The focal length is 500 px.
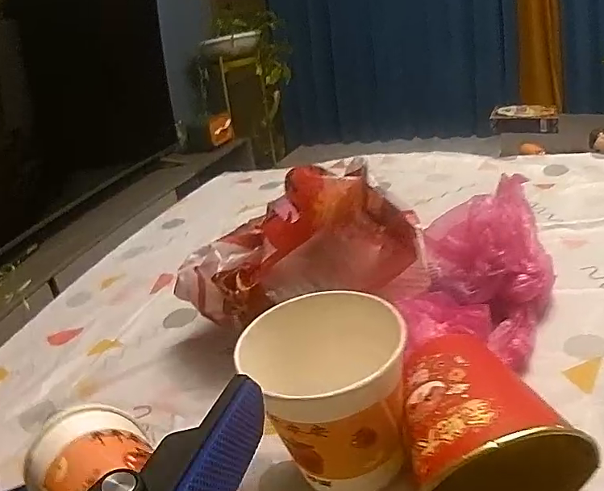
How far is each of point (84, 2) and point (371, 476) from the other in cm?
186.9

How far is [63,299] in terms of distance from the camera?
0.49m

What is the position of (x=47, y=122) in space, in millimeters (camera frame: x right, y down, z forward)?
(-884, -400, 1500)

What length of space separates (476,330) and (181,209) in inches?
19.76

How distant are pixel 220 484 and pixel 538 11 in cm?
334.2

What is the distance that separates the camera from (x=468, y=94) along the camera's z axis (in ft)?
10.01

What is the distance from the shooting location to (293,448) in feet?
0.66

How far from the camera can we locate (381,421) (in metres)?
0.19

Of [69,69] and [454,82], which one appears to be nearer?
[69,69]

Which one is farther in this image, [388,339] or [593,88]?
[593,88]

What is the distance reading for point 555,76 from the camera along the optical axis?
279.3 centimetres

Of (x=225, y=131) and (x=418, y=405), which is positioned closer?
(x=418, y=405)

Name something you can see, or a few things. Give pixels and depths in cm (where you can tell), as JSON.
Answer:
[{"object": "upright paper cup", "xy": [328, 393]}, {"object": "red cup", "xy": [485, 445], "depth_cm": 15.6}]

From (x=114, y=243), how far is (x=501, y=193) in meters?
1.40

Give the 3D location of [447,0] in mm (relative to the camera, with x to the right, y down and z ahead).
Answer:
(856, -1599, 2854)

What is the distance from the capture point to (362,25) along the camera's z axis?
311.7 cm

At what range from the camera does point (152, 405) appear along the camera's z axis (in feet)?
1.01

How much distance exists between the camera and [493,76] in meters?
2.95
